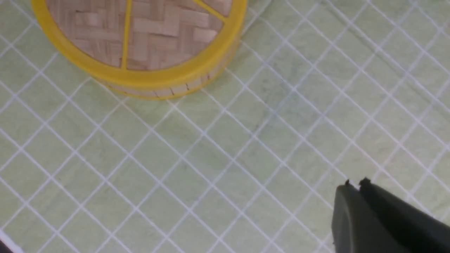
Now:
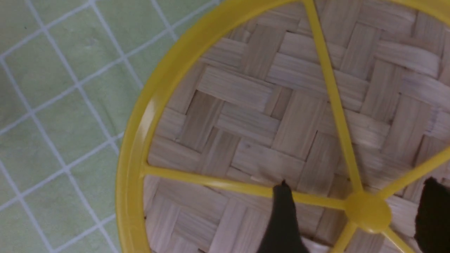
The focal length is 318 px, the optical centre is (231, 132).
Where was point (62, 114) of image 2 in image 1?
[9, 24]
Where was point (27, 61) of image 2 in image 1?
out of view
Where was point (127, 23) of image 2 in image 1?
out of view
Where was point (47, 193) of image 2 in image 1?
[8, 70]
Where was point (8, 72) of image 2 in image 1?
out of view
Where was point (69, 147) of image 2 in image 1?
[16, 41]
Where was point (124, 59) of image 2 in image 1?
out of view
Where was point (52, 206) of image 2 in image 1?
[13, 76]
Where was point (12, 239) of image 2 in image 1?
out of view
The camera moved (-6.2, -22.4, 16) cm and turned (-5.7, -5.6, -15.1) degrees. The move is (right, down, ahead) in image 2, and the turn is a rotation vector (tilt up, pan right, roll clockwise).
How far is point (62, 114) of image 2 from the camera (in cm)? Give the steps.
Match in image 1: (9, 24)
Lens distortion: small
Without the rotation = (9, 24) rotated by (5.7, 5.6, 15.1) degrees = (82, -56)
Shift in y = -56 − 114 = -170 px
Pixels from centre = -56 − 132 = -188 px
Depth = (focal length × move down − pixels from centre × move ahead) / shift = (318 × (-22.4) − (-188) × 16) / (-170) = (-7123.2 − (-3008)) / (-170) = -4115.2 / (-170) = 24.2 cm
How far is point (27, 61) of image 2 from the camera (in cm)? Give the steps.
Match in image 1: out of view, so can't triangulate
Depth by eye ≈ 24.6 cm
